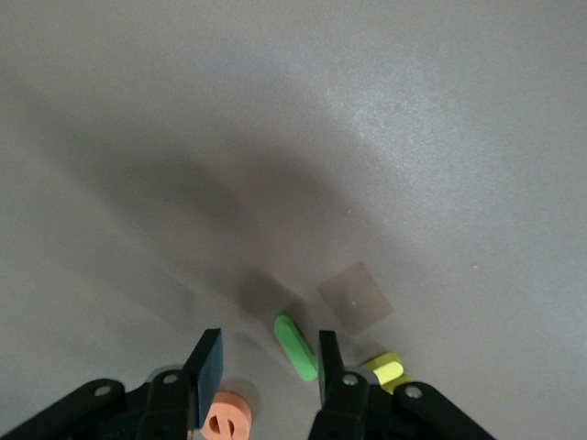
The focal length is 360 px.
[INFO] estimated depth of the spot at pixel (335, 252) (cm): 15.9
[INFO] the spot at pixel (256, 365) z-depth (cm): 17.4
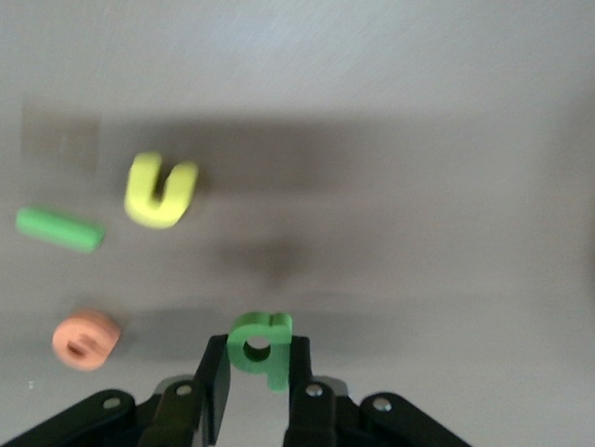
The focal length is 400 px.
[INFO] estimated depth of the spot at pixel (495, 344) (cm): 18.5
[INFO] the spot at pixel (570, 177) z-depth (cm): 15.9
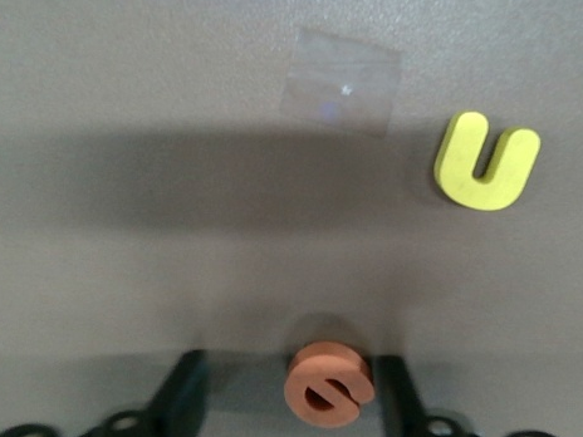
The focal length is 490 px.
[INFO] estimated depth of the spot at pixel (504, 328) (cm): 14.4
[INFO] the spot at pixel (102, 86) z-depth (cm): 13.8
